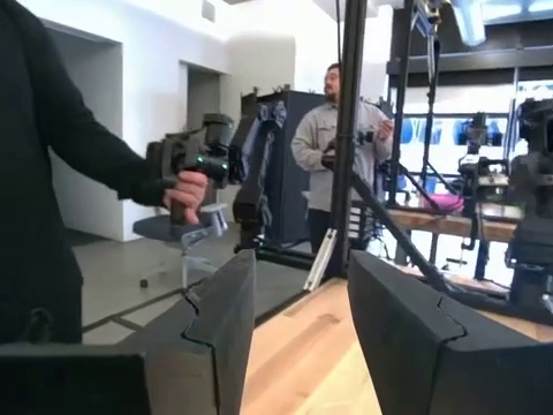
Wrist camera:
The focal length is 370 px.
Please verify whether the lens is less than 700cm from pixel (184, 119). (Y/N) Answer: Y
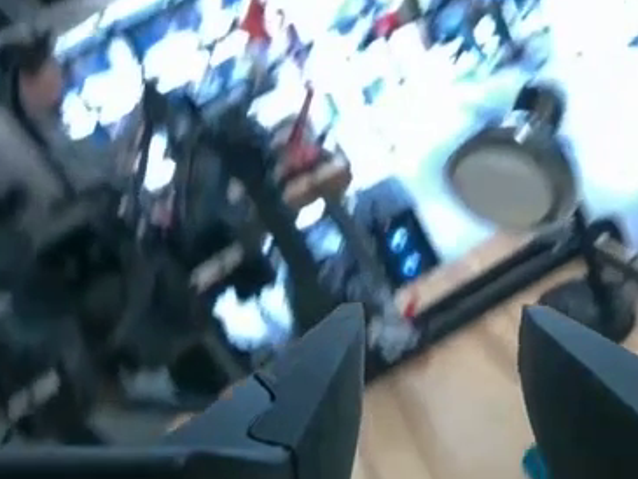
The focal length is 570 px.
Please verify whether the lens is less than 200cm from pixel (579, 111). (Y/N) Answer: N
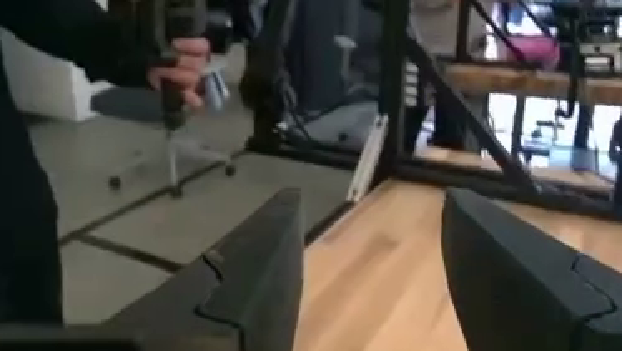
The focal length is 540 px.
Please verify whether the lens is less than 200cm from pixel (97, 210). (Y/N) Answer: N
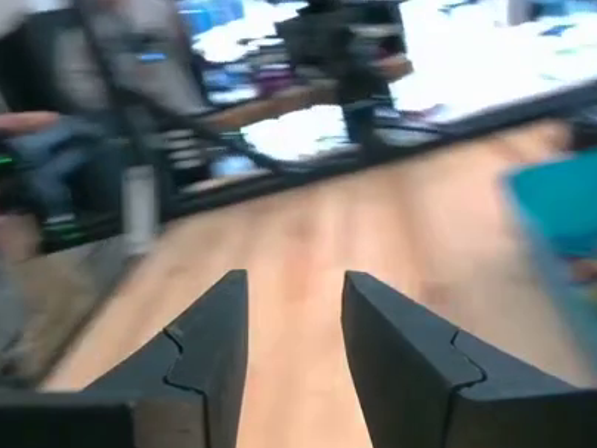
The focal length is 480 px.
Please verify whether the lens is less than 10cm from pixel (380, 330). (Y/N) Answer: Y
